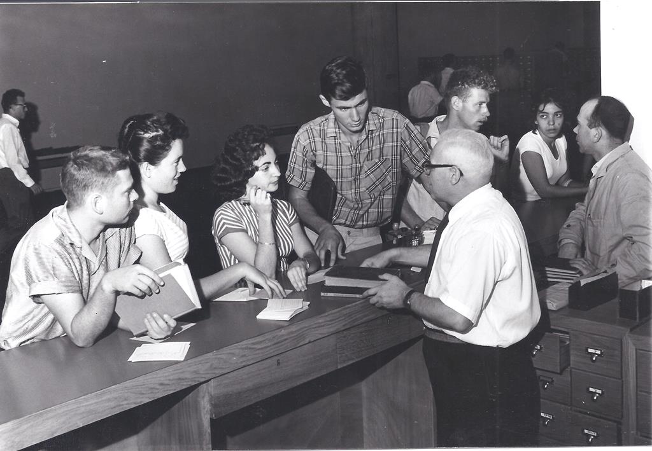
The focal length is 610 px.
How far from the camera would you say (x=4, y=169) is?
2697mm

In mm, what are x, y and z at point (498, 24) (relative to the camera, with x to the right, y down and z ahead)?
(913, -1067, 3254)

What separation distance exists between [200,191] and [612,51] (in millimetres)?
3664

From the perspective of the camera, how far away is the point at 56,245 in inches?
81.4

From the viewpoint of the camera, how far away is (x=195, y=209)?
4.89 metres

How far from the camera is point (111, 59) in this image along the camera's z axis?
4309 millimetres

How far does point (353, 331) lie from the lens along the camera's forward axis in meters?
2.49

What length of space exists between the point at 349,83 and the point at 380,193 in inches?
29.6

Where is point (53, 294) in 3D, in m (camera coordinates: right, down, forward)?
(-0.89, 0.23, 2.01)

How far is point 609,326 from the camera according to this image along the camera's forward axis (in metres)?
2.64

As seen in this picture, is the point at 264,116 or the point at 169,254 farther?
the point at 264,116

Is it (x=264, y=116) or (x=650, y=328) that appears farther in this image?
(x=264, y=116)

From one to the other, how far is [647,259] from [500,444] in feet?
3.84

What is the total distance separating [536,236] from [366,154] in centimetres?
107

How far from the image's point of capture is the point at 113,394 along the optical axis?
1774 millimetres

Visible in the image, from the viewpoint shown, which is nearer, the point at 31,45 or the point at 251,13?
the point at 31,45

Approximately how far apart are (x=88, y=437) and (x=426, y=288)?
4.44 feet

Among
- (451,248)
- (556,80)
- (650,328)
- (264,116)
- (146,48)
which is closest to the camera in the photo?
(451,248)

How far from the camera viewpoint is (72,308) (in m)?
2.02

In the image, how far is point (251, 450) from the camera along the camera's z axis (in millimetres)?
2699

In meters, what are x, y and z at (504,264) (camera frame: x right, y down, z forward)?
(0.62, 0.14, 2.13)

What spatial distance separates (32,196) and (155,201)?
652mm

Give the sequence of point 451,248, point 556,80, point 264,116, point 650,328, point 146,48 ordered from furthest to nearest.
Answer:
point 264,116 → point 146,48 → point 556,80 → point 650,328 → point 451,248
